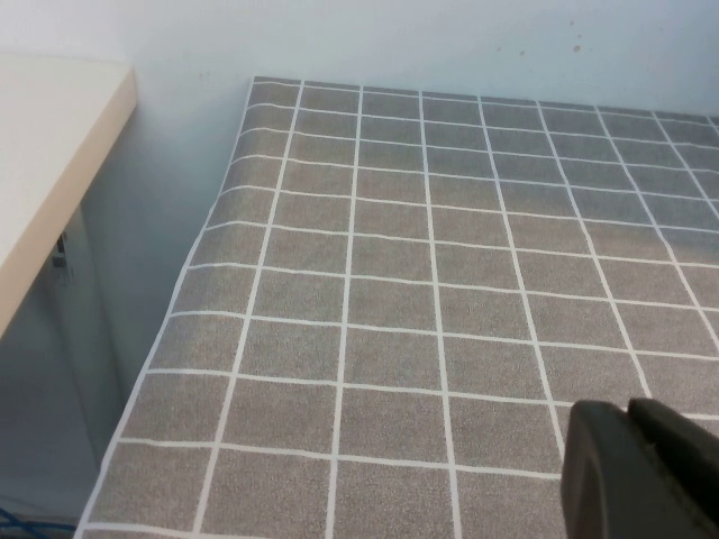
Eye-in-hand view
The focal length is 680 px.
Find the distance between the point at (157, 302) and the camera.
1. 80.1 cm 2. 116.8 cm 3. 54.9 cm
1.
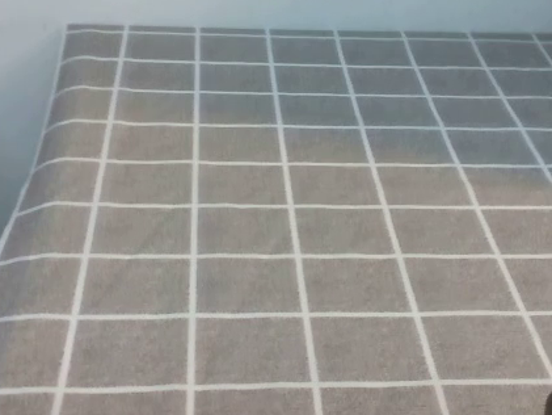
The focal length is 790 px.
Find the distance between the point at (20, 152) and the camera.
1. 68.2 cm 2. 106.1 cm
1.
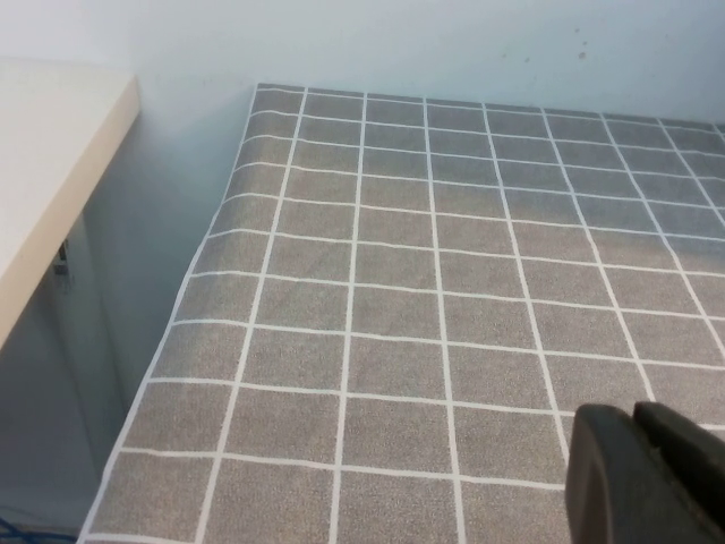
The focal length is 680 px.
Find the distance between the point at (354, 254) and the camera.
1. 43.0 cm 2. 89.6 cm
1.
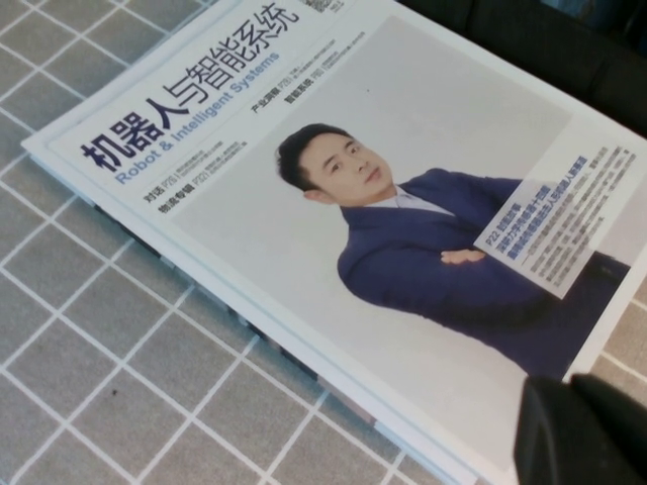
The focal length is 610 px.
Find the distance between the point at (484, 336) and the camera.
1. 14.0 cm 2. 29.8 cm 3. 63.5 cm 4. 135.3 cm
2.
